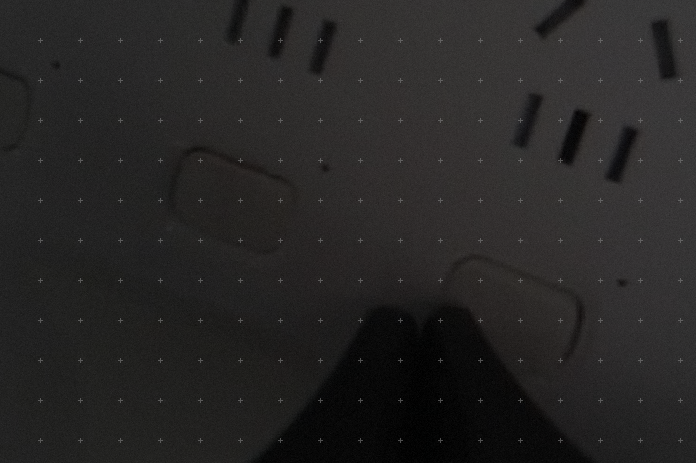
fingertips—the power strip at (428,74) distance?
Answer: 46 mm
